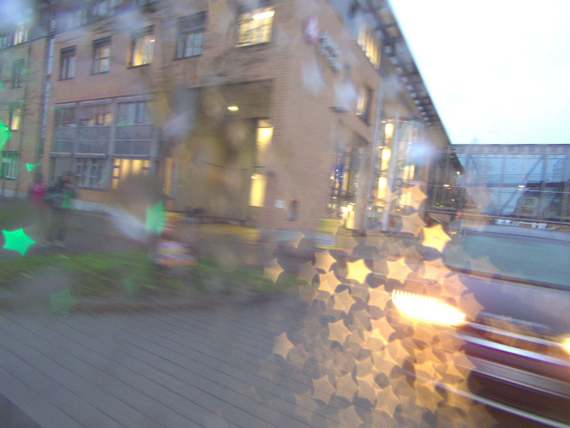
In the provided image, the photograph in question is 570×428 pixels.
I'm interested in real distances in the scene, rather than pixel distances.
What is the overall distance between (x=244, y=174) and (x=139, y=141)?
6.07 metres

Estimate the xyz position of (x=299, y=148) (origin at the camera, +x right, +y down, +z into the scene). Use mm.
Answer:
(630, -2809, 15711)

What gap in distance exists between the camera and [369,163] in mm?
24062

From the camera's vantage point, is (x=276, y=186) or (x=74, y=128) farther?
(x=74, y=128)

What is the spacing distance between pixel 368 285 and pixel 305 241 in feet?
30.3

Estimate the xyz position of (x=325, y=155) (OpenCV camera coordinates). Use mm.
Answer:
(2035, -2855, 17980)

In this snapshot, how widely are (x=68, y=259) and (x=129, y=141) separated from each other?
14.2 m

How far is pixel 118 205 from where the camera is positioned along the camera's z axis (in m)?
19.5

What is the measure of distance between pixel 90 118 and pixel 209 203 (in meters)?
8.76

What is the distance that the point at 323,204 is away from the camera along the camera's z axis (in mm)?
18409

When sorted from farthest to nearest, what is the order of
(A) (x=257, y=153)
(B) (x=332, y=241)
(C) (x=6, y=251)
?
(A) (x=257, y=153) > (B) (x=332, y=241) > (C) (x=6, y=251)

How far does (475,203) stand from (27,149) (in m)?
43.7

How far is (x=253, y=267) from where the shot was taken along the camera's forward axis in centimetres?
818

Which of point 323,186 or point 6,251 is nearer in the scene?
point 6,251

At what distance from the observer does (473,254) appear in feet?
17.9

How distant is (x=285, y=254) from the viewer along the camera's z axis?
37.1ft

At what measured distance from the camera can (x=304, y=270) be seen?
339 inches

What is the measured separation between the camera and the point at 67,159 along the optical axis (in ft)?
73.6

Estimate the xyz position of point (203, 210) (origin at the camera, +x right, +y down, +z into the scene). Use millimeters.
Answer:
(-4101, -154, 17650)

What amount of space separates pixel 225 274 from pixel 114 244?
4484 millimetres

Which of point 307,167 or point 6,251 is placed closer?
point 6,251

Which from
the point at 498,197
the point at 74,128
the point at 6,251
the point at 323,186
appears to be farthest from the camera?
the point at 498,197

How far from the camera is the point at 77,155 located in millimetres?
21700
